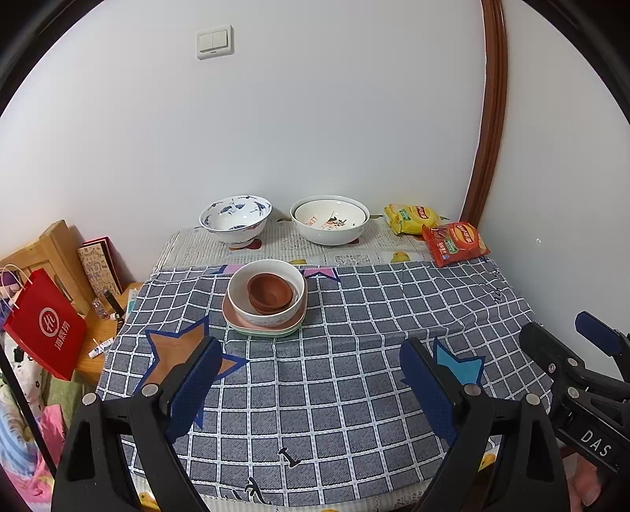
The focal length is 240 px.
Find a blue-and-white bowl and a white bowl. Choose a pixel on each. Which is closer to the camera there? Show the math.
Blue-and-white bowl: at (237, 219), depth ≈ 62.4 cm
White bowl: at (237, 286), depth ≈ 38.2 cm
Comparison: 38.2 < 62.4
Answer: white bowl
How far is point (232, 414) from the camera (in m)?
0.280
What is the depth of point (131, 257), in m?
0.683
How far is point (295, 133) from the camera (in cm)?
54.2
